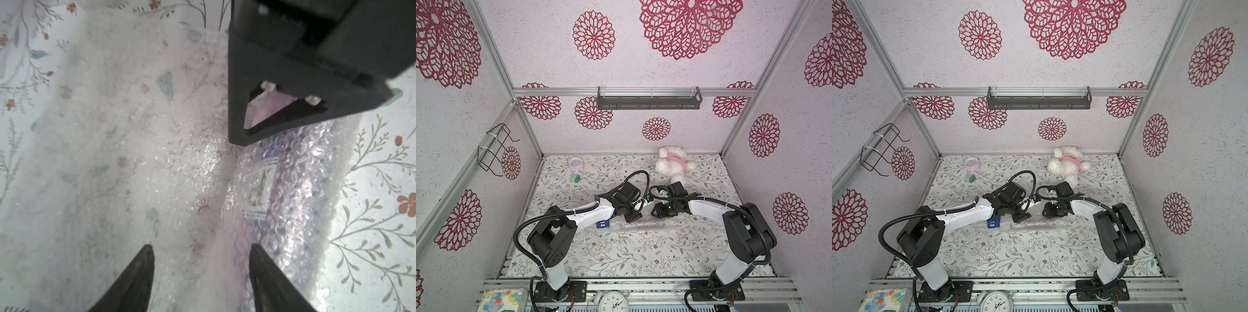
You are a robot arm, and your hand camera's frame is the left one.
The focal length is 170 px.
Prompt: Could you work out how far sideways the hand must move to line up with the bubble wrap seen at [128, 135]? (Unit: centimetres)
Response: Left 7.9 cm.

Prompt: Still short of the bubble wrap seen at [128, 135] after the jaws advance 7 cm straight ahead? Write 1 for yes and 0 for no.
Response: 1

